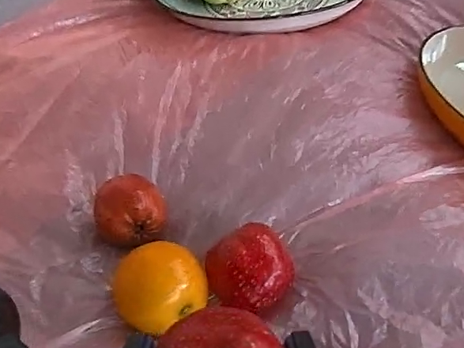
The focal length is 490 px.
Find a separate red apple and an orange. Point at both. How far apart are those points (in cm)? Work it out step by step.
Separate red apple: pixel (128, 208), depth ≈ 21.0 cm
Orange: pixel (159, 280), depth ≈ 18.4 cm
Offset across the image ≈ 3.3 cm
Depth offset = 21.0 − 18.4 = 2.6 cm
Straight-line distance = √(offset across the image² + depth offset²) = √(3.3² + 2.6²) = 4.2 cm
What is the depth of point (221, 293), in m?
0.189
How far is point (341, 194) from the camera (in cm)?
22.4
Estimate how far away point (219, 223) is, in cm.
21.9
